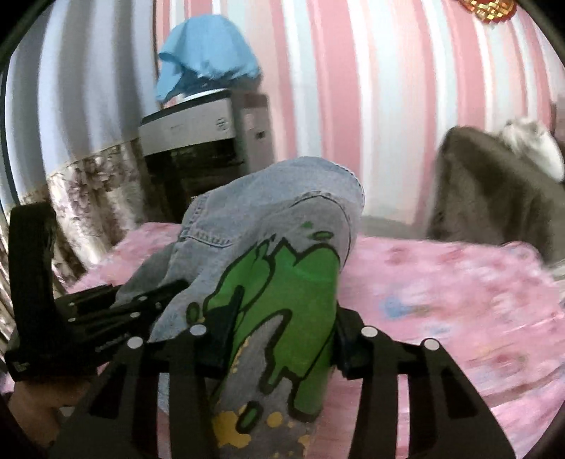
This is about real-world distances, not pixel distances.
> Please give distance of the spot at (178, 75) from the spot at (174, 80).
Somewhere around 23 mm.
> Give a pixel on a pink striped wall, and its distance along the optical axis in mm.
(353, 88), 591 mm
